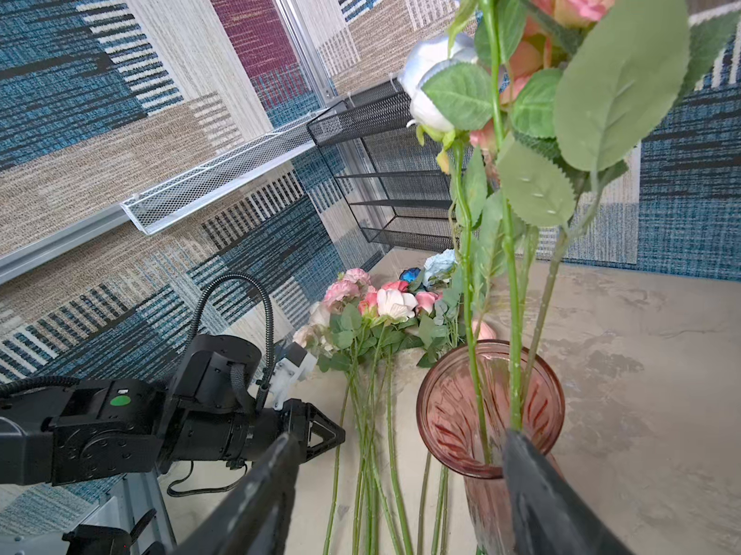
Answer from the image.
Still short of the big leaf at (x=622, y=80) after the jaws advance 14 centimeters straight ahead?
no
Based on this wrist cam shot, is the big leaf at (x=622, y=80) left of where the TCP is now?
no
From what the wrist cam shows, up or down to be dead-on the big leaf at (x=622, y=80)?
up
